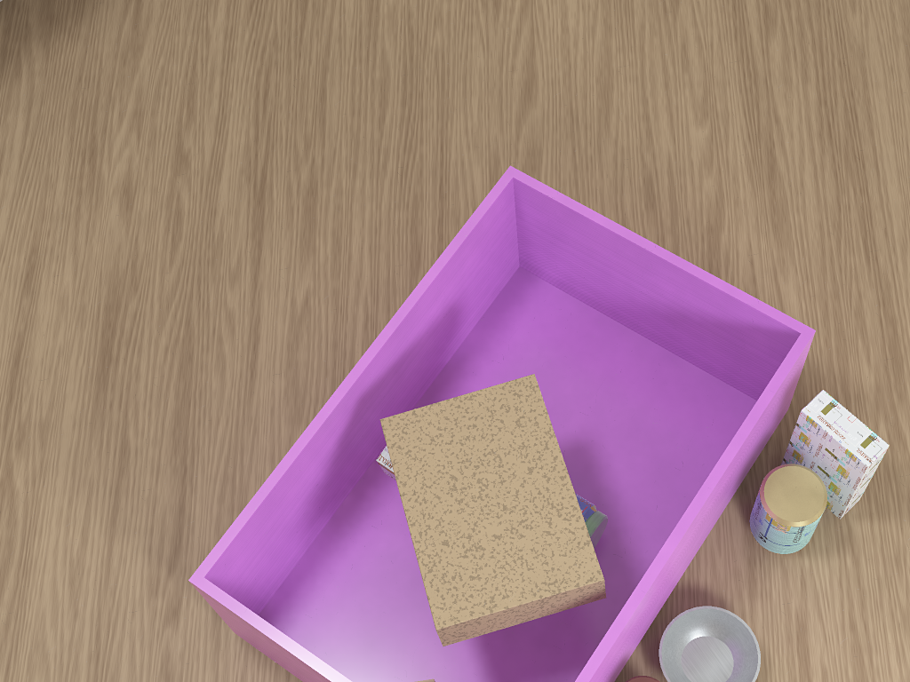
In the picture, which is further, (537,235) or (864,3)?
(864,3)

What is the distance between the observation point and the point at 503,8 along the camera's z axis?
2.03m

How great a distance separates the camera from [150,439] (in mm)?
1773

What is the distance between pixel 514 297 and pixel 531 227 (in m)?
0.13

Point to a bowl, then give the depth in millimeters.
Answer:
(709, 647), 1602 millimeters

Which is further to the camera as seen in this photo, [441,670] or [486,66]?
[486,66]

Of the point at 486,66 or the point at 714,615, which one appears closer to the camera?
the point at 714,615

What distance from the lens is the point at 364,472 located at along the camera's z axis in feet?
5.67

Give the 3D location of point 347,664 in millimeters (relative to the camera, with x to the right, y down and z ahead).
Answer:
(-125, 375, 1627)

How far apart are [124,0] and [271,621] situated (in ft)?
3.22

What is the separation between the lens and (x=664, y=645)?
1582 millimetres

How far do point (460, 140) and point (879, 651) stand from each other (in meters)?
0.86

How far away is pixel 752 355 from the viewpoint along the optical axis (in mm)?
1640

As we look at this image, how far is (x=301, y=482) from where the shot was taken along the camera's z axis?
1561 millimetres

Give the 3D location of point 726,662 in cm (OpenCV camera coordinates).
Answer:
(30.8, 36.5, 159.3)

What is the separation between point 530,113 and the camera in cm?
194.4

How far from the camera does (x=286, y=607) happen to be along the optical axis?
166.1 centimetres

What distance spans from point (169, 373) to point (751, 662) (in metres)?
0.81
